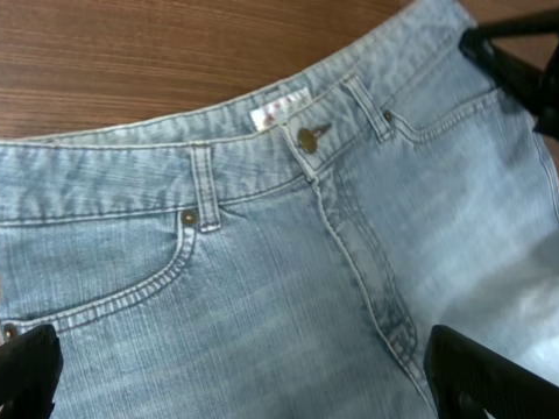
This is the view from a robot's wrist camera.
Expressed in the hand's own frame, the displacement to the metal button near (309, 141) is 1.7 inches right, 0.0 inches up and 7.2 inches forward.
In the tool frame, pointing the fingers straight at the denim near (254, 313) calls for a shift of 0.2 inches right and 3.6 inches down.
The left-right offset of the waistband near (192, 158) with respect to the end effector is 1.3 inches left.
